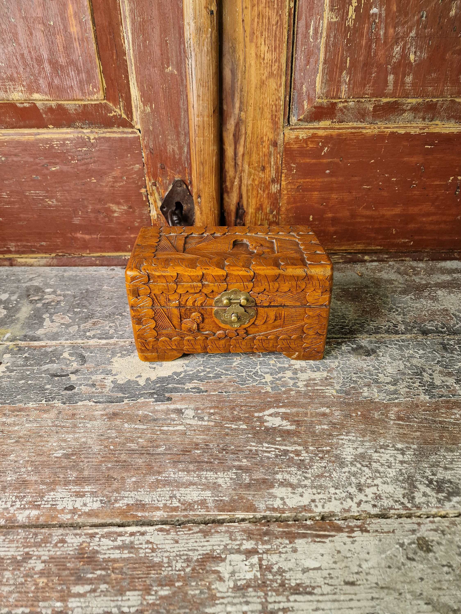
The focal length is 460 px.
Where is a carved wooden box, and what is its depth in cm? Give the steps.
Position in the image: (228, 290)
Opposite edges: (127, 290), (330, 292)
Apparent size = sqrt((330 - 127)**2 + (292 - 290)**2) = 203 px
Actual size ~ 24.7 cm
Distance = focal length * actual size / apparent size = 460 * 24.7 / 203 = 56.0 cm
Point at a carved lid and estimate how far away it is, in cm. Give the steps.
Position in the image: (233, 263)
Opposite edges: (131, 255), (330, 268)
Apparent size = sqrt((330 - 131)**2 + (268 - 255)**2) = 199 px
Actual size ~ 23.7 cm
Distance = focal length * actual size / apparent size = 460 * 23.7 / 199 = 54.8 cm
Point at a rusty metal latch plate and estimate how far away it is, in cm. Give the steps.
Position in the image: (178, 205)
Opposite edges: (176, 179), (180, 225)
Apparent size = sqrt((180 - 176)**2 + (225 - 179)**2) = 46 px
Actual size ~ 7.5 cm
Distance = focal length * actual size / apparent size = 460 * 7.5 / 46 = 75.0 cm
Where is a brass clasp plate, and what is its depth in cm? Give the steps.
Position in the image: (235, 309)
Opposite edges: (214, 306), (256, 312)
Apparent size = sqrt((256 - 214)**2 + (312 - 306)**2) = 42 px
Actual size ~ 5.0 cm
Distance = focal length * actual size / apparent size = 460 * 5.0 / 42 = 54.8 cm
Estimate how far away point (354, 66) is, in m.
0.65
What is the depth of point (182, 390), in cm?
55.6
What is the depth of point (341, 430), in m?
0.51
